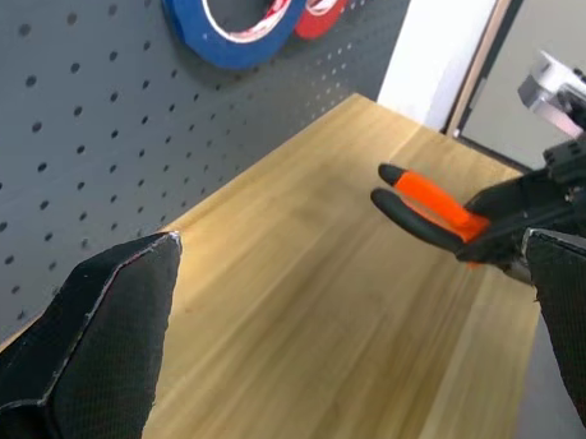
What's the depth to pixel x=193, y=309?
Answer:
Around 362 mm
What's the depth to pixel x=8, y=135?
Answer:
Around 248 mm
What's the depth to pixel x=93, y=157?
Answer:
Around 304 mm
What's the depth to pixel x=278, y=35?
Answer:
Around 365 mm
What's the depth to pixel x=538, y=175?
Answer:
Around 321 mm
